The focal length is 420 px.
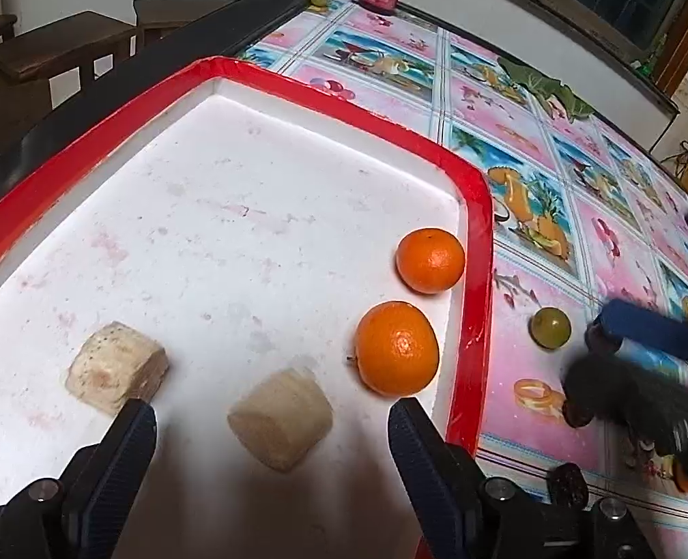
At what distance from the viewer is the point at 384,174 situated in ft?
0.893

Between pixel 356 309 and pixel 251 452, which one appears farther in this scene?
pixel 356 309

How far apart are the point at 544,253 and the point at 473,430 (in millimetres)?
198

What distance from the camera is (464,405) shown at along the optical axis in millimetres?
160

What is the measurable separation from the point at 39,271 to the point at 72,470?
0.119 metres

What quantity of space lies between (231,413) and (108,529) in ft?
0.254

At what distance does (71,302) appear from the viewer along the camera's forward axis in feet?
0.483

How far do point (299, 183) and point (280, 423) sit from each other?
14.8cm

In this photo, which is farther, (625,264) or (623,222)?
(623,222)

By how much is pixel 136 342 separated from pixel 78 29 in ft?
3.891

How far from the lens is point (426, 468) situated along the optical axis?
3.49 inches

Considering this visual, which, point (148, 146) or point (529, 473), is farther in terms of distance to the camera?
point (148, 146)

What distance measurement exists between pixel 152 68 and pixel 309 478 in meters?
0.308

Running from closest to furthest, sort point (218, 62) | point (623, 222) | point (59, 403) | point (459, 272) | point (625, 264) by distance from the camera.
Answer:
point (59, 403) → point (459, 272) → point (218, 62) → point (625, 264) → point (623, 222)

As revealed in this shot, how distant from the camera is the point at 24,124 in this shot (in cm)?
56.6

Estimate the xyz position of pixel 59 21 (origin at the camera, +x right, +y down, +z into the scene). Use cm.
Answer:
(-78.0, -77.6, 84.0)

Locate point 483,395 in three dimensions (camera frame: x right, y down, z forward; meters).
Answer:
(0.056, 0.044, 0.155)

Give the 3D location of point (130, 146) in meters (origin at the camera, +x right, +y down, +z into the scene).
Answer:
(-0.117, -0.077, 0.206)

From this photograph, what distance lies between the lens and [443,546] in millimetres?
72

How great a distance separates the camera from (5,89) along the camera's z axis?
0.605m

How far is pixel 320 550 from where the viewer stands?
0.127 meters

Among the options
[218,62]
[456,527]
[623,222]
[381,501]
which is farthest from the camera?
[623,222]

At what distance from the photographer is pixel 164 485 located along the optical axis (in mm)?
122
